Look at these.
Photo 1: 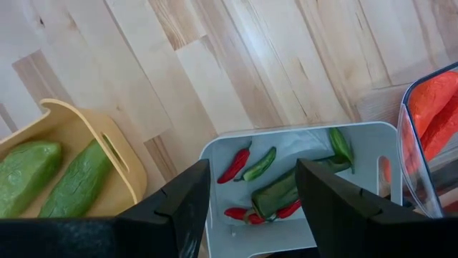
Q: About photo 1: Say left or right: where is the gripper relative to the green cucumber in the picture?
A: Right.
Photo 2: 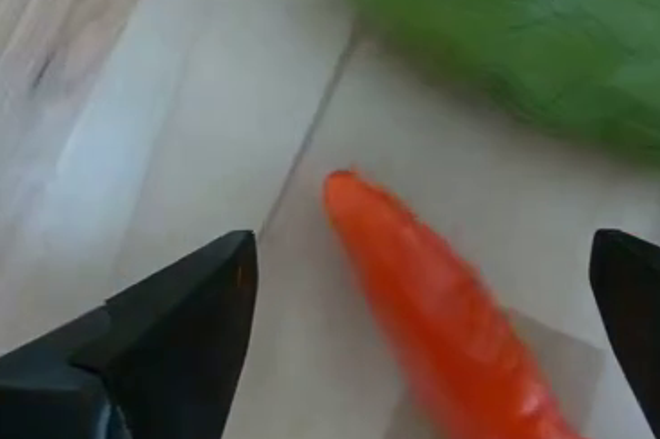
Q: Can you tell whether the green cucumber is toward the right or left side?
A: Right.
